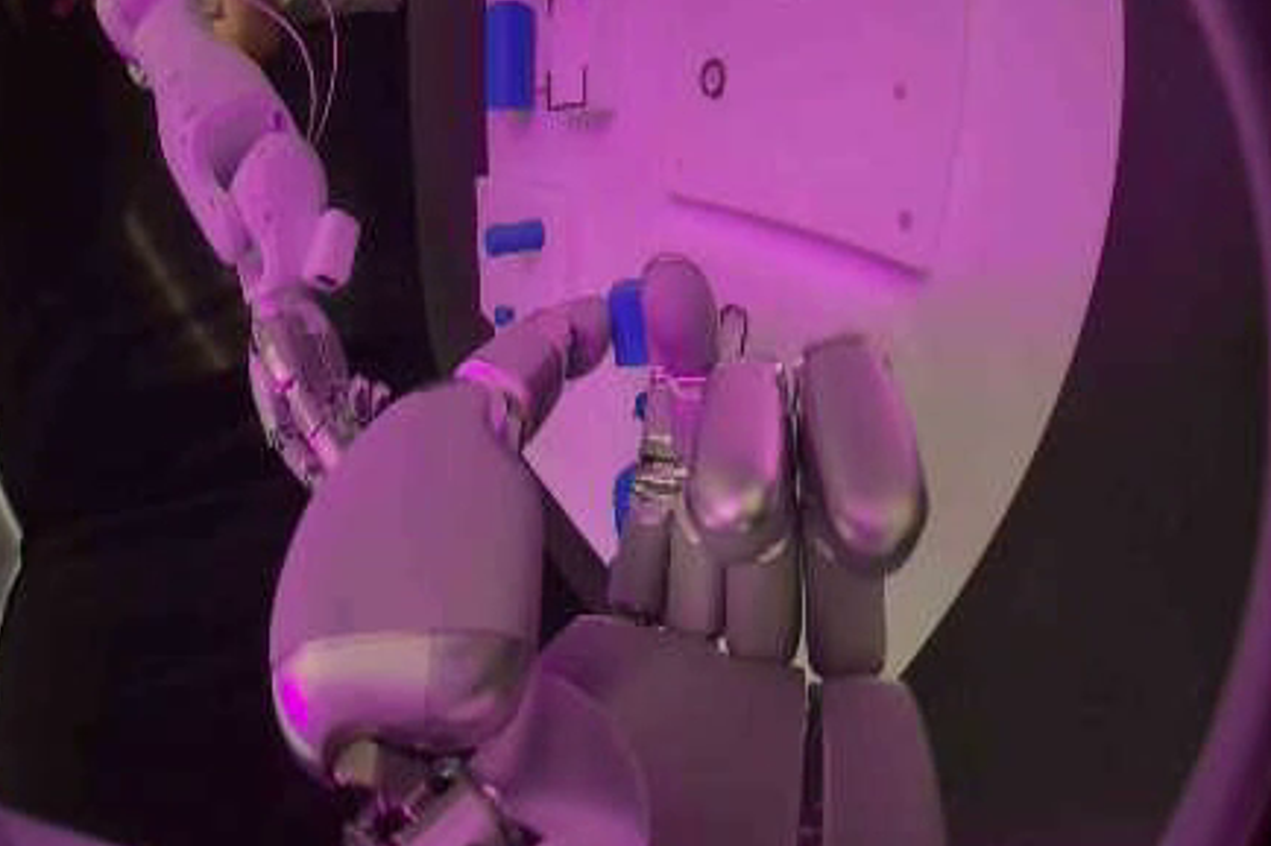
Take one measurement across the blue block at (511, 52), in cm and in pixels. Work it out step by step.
Actual span ≈ 5.6 cm
Endpoints: (511, 4), (511, 109)
Span in the image = 109 - 4 = 105 px
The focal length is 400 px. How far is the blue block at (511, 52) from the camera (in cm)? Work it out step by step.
Distance = focal length * actual span / span in the image = 400 * 5.6 / 105 = 21.3 cm
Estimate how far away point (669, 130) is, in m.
0.153
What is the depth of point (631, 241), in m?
0.192
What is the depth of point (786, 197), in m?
0.120
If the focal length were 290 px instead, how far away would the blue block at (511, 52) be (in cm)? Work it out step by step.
Distance = focal length * actual span / span in the image = 290 * 5.6 / 105 = 15.5 cm
